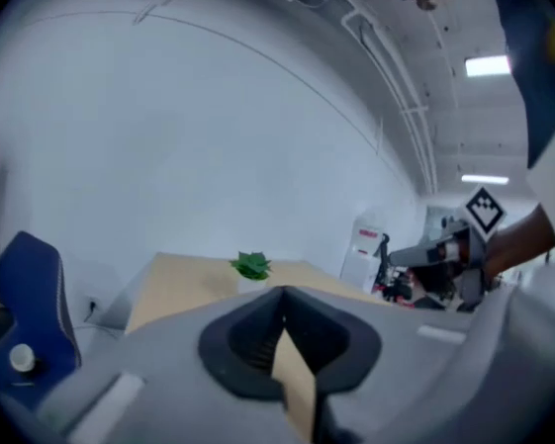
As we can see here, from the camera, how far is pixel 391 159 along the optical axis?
1.823 meters

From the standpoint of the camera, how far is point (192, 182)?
68.4 cm

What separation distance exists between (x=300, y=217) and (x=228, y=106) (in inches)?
33.91

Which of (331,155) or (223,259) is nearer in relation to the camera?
(223,259)

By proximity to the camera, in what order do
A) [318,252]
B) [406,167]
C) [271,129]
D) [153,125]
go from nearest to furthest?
[153,125], [271,129], [318,252], [406,167]

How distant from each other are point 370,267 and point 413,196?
2.861 metres

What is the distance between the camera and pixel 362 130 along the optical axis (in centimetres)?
138.1

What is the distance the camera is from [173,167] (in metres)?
0.620

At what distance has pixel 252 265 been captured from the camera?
46.7cm

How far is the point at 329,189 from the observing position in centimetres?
120.8

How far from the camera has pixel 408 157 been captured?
233.2 cm

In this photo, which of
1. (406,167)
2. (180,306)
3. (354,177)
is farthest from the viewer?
(406,167)

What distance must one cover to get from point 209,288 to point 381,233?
1541mm

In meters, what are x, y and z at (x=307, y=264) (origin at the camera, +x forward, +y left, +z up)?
(1.074, -0.218, -0.315)

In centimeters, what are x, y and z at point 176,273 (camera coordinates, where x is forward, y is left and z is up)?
(53.0, 41.1, -21.5)

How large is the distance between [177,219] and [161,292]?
39.8 cm

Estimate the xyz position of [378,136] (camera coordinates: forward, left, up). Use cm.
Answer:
(156.9, -133.5, 110.8)

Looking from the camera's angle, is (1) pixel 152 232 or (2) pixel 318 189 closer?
(1) pixel 152 232

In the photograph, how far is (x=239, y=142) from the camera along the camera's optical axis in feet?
2.518

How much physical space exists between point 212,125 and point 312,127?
73.9cm

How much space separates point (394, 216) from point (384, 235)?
642 millimetres

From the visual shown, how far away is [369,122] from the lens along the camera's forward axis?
1457 millimetres

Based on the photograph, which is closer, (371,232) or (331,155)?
(331,155)
